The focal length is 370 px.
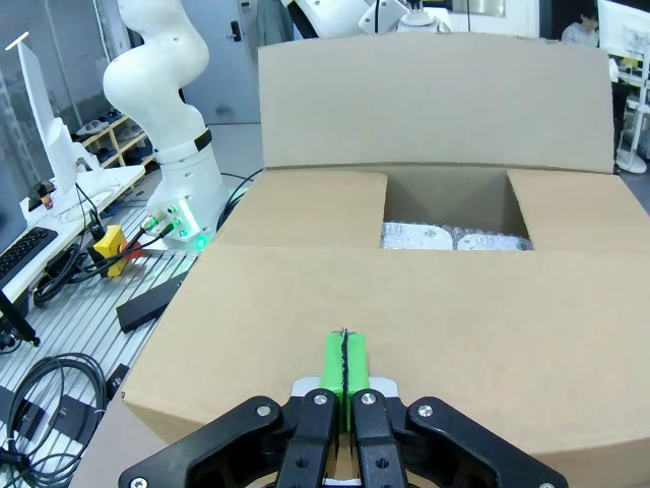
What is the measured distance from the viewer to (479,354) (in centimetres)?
15.5

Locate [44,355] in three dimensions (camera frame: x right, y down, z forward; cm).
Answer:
(-51.4, 18.6, 51.1)

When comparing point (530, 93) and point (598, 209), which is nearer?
point (598, 209)

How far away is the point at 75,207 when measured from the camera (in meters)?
0.817

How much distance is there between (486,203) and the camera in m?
0.320

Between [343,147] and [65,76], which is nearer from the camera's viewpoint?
[343,147]

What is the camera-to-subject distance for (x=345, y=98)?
1.015 feet

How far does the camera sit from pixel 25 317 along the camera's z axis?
59.6cm

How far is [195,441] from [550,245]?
0.227 meters

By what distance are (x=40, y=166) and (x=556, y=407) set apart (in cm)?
305.3

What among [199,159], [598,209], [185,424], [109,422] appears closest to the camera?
[185,424]

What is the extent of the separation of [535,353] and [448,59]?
0.248 m

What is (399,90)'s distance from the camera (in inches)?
11.66

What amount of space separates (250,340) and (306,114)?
0.224 m

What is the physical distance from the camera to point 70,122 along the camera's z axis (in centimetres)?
235.7

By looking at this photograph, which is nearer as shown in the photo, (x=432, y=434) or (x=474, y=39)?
(x=432, y=434)

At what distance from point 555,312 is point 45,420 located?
64.3cm

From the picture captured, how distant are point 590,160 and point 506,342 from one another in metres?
0.235

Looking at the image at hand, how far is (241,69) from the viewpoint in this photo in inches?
132.87

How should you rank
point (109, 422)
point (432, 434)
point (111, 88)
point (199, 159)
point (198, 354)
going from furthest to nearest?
1. point (199, 159)
2. point (111, 88)
3. point (109, 422)
4. point (198, 354)
5. point (432, 434)

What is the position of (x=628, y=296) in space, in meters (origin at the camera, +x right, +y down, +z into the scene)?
(0.173, 0.025, 0.159)

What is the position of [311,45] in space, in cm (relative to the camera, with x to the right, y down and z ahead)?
(-1.4, -18.9, 29.8)

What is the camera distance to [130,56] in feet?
1.558
